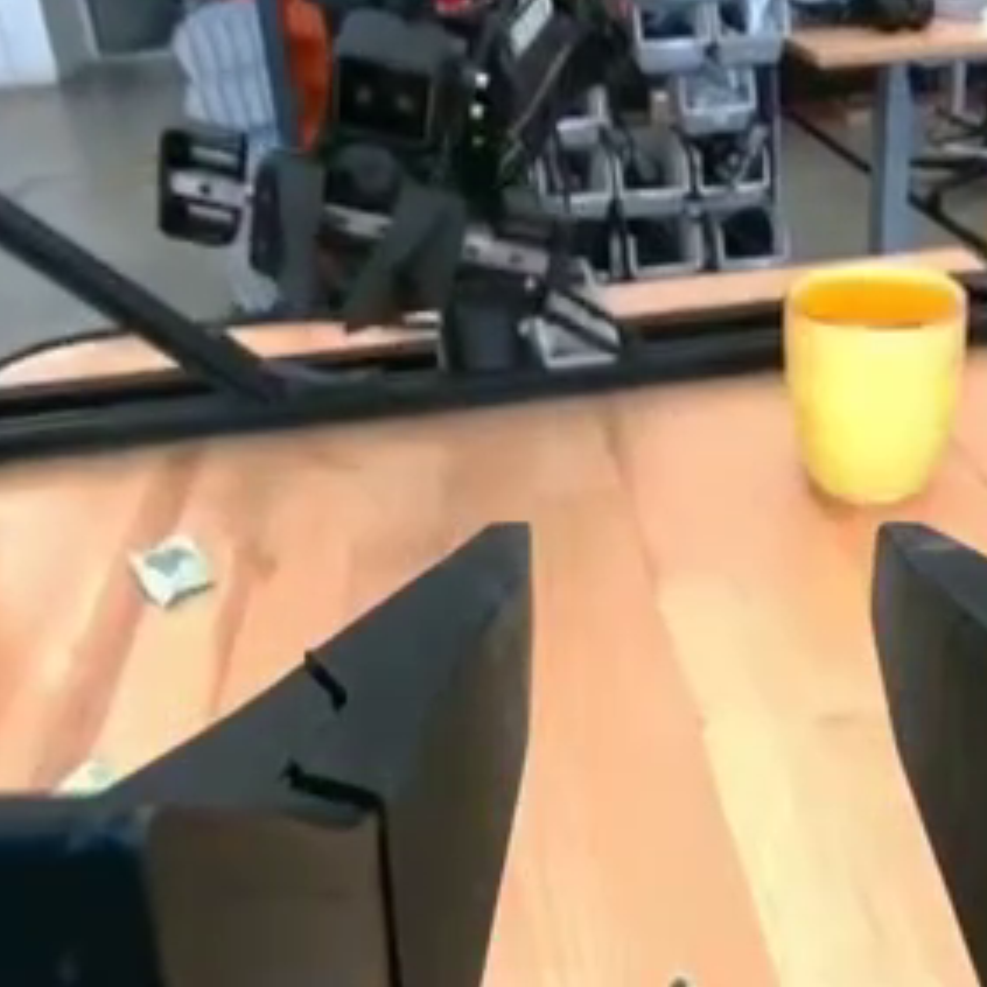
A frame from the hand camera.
**Question:** Before I go further, how long is the cup?
**Answer:** about 11.9 centimeters

**Question:** What does the cup measure across?
**Answer:** about 7.9 centimeters

**Question:** How far from the camera would you say the cup is?
**Answer:** about 57.1 centimeters

